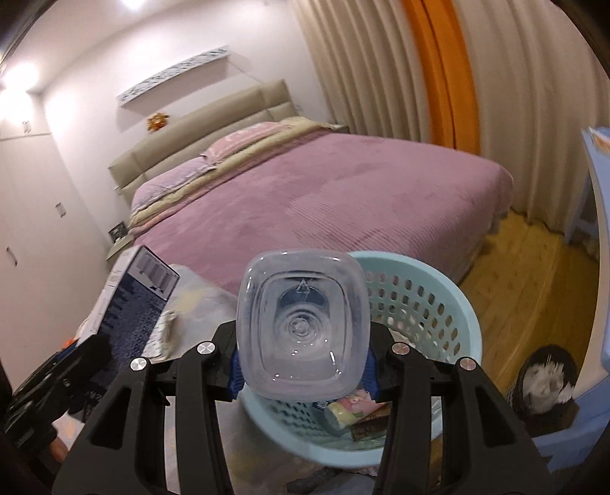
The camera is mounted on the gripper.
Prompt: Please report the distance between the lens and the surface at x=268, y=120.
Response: 2004 millimetres.

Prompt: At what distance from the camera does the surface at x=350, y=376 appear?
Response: 69 millimetres.

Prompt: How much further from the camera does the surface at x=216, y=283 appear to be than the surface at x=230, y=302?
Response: 348 millimetres.

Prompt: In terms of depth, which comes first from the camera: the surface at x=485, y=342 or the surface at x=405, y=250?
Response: The surface at x=405, y=250.

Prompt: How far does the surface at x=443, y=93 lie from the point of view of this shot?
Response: 1116 millimetres.

